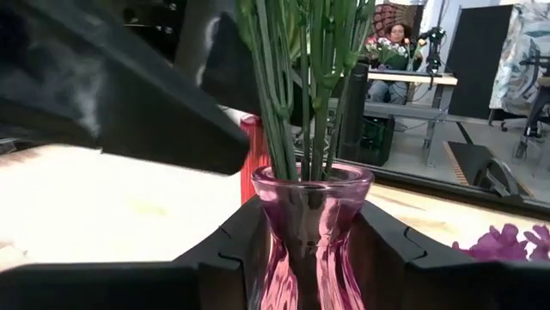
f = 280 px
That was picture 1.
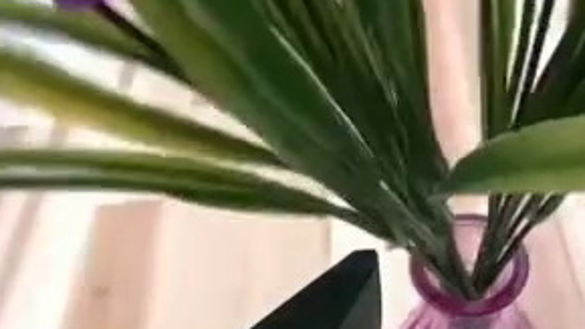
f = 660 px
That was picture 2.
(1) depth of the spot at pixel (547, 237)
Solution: 31.9 cm.
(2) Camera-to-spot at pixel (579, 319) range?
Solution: 28.6 cm.
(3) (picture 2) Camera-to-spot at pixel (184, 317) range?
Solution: 33.6 cm.
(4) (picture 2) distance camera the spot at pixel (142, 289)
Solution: 35.3 cm.
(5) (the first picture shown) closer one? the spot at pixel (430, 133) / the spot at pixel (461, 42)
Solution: The spot at pixel (430, 133).
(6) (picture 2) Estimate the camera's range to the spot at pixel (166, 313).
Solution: 34.0 cm.
